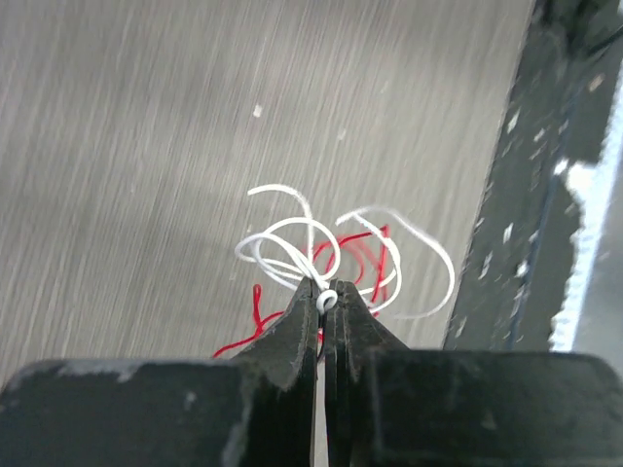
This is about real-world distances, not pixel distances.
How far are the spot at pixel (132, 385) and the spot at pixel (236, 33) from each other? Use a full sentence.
The estimated distance from the spot at pixel (236, 33) to the spot at pixel (132, 385) is 0.296 m.
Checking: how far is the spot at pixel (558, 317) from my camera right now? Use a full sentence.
Seen from the camera, the spot at pixel (558, 317) lies at a depth of 0.355 m.
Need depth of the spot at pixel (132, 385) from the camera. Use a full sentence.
Along the camera's viewing axis, the spot at pixel (132, 385) is 0.033 m out.
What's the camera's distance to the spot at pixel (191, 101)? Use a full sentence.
The camera is separated from the spot at pixel (191, 101) by 0.282 m.
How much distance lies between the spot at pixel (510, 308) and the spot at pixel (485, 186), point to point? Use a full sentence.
The estimated distance from the spot at pixel (485, 186) to the spot at pixel (510, 308) is 0.106 m.
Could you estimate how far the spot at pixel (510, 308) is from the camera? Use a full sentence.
The camera is separated from the spot at pixel (510, 308) by 0.346 m.
